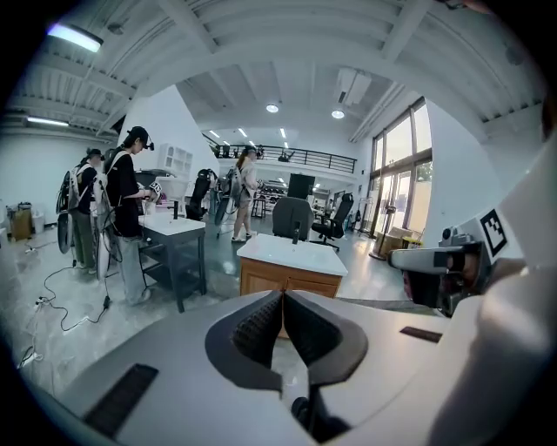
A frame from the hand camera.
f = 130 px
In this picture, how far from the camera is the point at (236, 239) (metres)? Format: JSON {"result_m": 2.27}
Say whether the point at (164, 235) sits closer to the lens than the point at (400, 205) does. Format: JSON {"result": true}
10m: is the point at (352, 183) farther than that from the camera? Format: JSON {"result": false}
